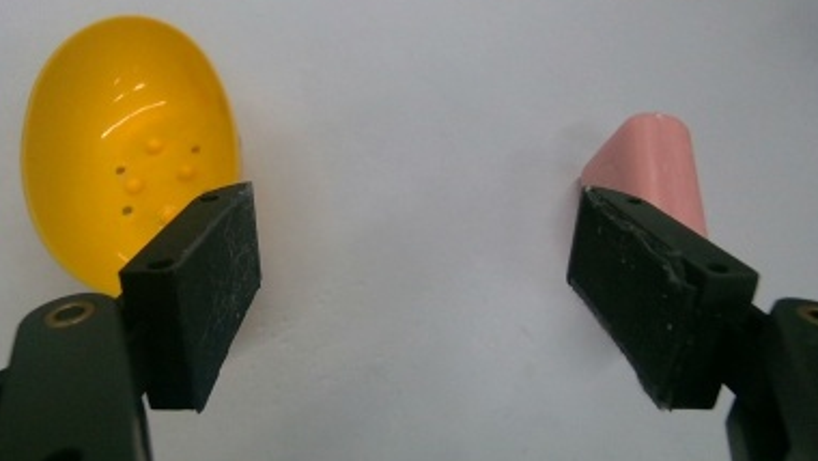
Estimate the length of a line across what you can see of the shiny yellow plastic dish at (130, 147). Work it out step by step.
True size: about 8.9 cm
Opposite edges: (35, 221), (205, 59)
Apparent size = sqrt((205 - 35)^2 + (221 - 59)^2) = 235 px
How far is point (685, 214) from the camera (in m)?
0.179
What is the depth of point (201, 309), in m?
0.080
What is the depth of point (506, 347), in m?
0.202
